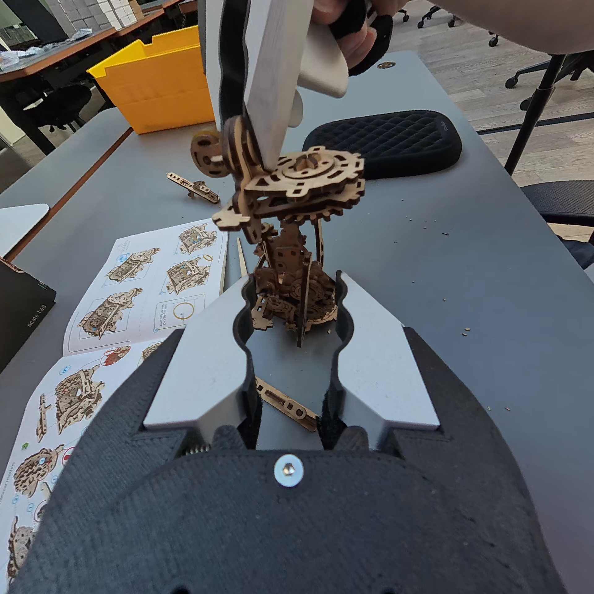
the grey table @ (x=450, y=289) ↔ the point at (x=509, y=429) distance: 96 mm
range offset the open instruction booklet @ (x=154, y=282) behind the grey table @ (x=450, y=289): 48 mm
the pointed wooden stick @ (x=241, y=260) z distance from camera: 243 mm
measured distance the open instruction booklet @ (x=154, y=282) to the pointed wooden stick @ (x=241, y=260): 86 mm
range to the yellow bin @ (x=154, y=83): 418 mm
depth difference (the point at (x=301, y=257) farther than the point at (x=395, y=363)): 56 mm
the point at (x=509, y=429) distance from viewpoint: 137 mm
